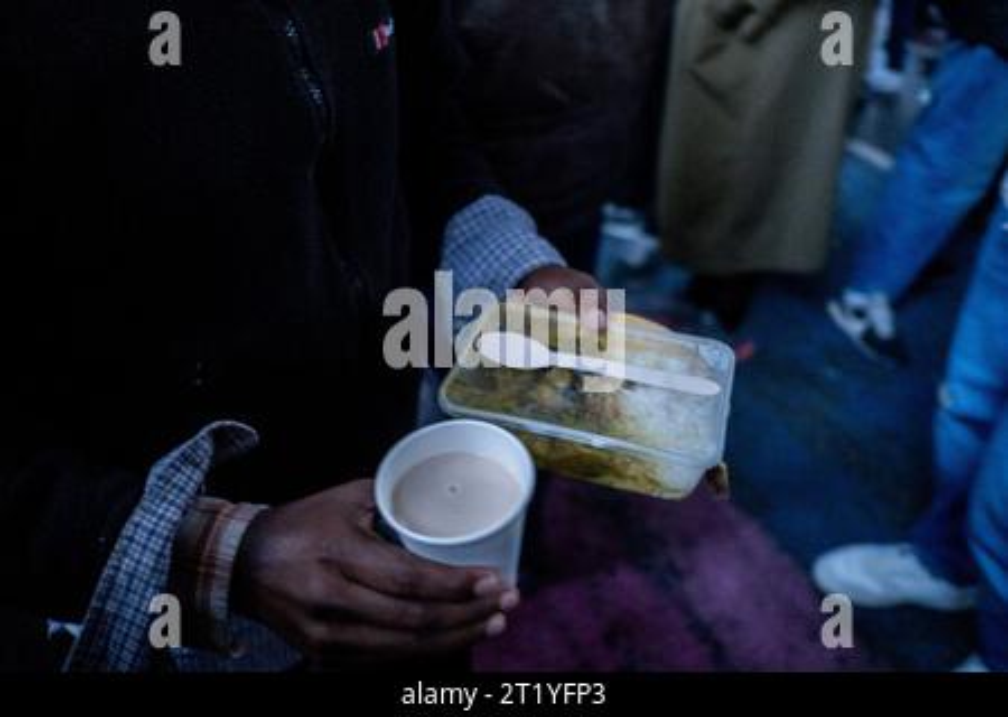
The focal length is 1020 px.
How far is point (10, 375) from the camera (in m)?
0.594
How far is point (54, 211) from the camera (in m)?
0.554
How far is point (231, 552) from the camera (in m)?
0.556
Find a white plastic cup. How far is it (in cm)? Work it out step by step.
Location: (487, 538)
Opposite edges: (417, 431), (516, 583)
Apparent span = sqrt((516 - 417)**2 + (583 - 431)**2) = 181 px
True span ~ 11.0 cm
Depth = focal length * true span / apparent span = 1020 * 11.0 / 181 = 62.0 cm
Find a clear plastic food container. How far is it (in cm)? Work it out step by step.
Location: (601, 406)
Opposite edges: (451, 373), (724, 431)
Apparent span = sqrt((724 - 451)**2 + (431 - 373)**2) = 279 px
True span ~ 17.4 cm
Depth = focal length * true span / apparent span = 1020 * 17.4 / 279 = 63.6 cm
